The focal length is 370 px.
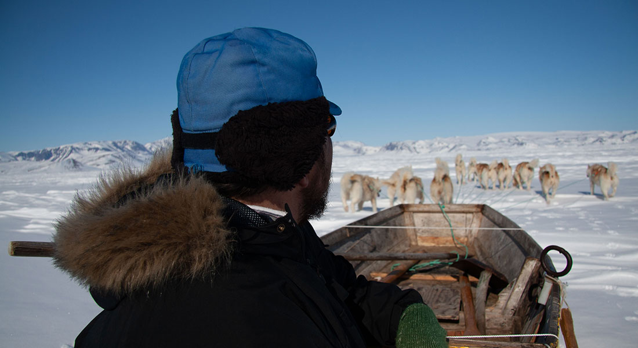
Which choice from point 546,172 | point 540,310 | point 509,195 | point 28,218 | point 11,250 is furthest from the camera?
point 509,195

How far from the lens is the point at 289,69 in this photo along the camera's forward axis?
1.10m

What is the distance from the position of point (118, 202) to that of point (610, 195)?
1510cm

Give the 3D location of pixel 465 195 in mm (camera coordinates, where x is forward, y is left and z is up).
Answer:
(15430, -6079, -879)

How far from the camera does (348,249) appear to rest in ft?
14.6

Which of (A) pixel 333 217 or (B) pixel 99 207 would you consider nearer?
(B) pixel 99 207

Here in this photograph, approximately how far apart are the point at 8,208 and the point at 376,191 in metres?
11.6

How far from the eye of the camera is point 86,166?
6494cm

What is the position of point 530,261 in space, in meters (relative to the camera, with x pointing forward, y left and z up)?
(3.07, -1.75, -0.72)

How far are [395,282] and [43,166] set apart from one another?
66742 mm

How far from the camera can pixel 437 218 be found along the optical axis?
644 centimetres

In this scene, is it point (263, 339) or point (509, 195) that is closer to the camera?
point (263, 339)

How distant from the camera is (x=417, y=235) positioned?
630cm

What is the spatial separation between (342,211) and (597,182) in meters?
8.43

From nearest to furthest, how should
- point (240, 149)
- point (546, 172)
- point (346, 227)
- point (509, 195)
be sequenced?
point (240, 149) → point (346, 227) → point (546, 172) → point (509, 195)

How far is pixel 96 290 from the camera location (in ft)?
3.14

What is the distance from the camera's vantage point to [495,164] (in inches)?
662

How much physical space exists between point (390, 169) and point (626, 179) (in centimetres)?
1550

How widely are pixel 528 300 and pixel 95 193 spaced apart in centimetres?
322

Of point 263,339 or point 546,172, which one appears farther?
point 546,172

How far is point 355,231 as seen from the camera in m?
5.03

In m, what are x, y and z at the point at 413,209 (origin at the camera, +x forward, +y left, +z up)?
(6.64, -1.68, -0.63)

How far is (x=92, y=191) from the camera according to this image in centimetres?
122
